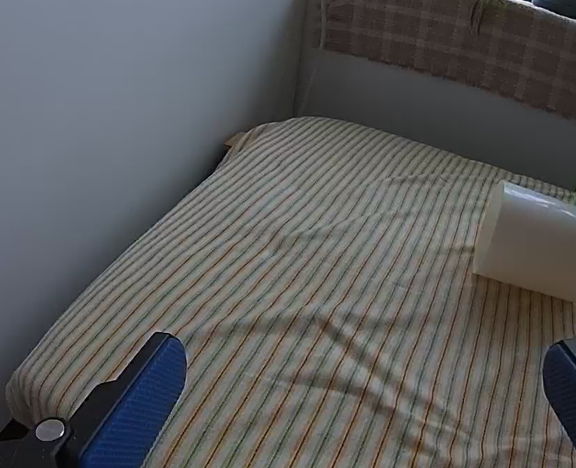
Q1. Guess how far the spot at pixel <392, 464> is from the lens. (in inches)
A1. approx. 7.2 in

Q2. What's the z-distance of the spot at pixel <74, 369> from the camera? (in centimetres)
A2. approx. 21.7 cm

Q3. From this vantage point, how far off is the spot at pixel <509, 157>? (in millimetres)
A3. approx. 535 mm

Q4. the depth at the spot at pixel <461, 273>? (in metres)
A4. approx. 0.303 m

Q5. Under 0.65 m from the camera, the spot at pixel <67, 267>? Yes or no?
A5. yes

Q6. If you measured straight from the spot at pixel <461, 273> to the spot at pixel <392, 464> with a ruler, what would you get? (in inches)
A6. approx. 6.6 in

